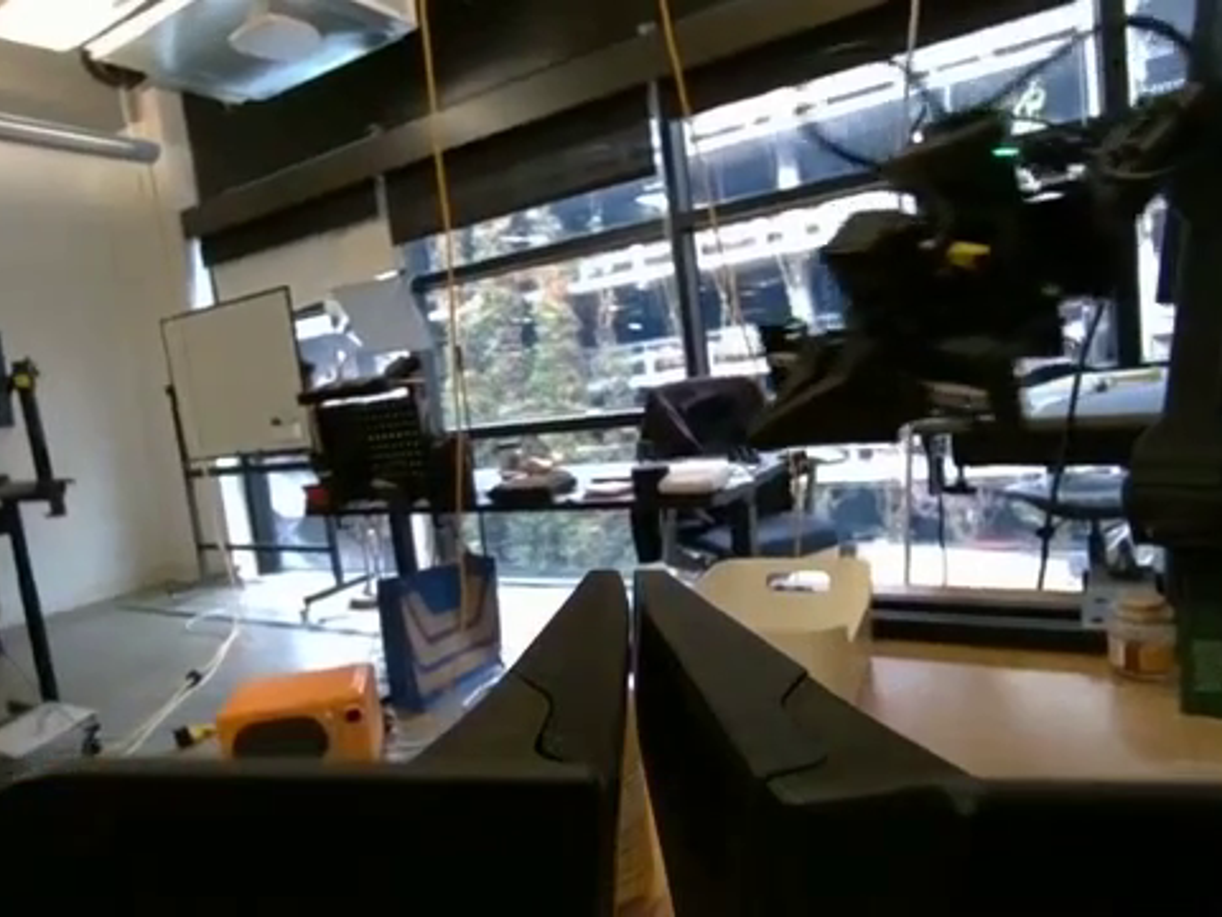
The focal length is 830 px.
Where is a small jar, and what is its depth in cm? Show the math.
Position in the image: (1141, 638)
Opposite edges: (1141, 592), (1141, 678)
Span in pixels = 678 - 592 = 86 px
Physical span ≈ 6.3 cm
Distance = focal length × physical span / span in pixels = 830 × 6.3 / 86 = 60.8 cm
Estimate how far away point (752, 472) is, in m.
2.43
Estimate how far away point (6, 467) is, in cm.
279.8
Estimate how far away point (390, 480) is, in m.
2.69
